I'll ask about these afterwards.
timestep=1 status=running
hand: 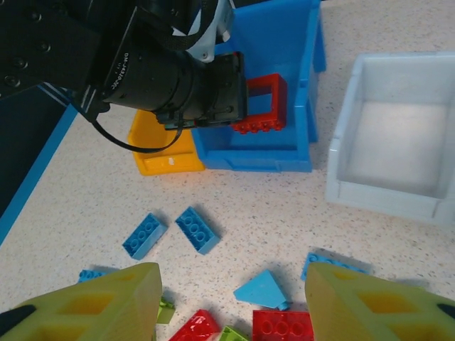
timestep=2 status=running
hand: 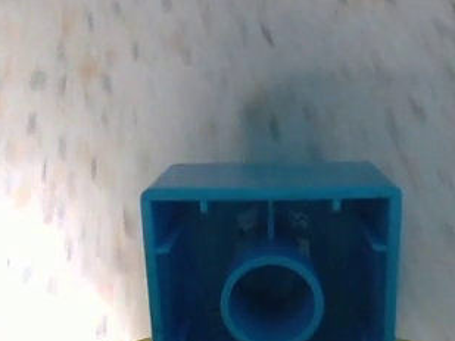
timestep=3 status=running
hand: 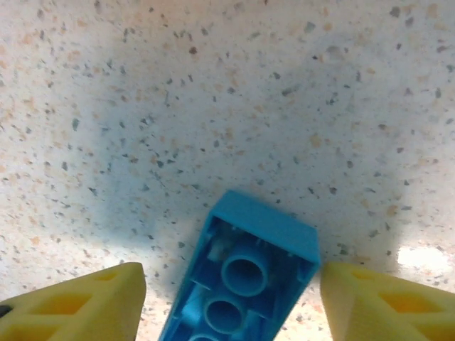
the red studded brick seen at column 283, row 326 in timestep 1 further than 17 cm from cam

yep

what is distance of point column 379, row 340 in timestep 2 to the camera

It's roughly 7.1 cm from the lens.

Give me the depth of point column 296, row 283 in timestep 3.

Roughly 7.5 cm from the viewpoint.

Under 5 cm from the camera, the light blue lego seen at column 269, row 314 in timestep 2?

nope

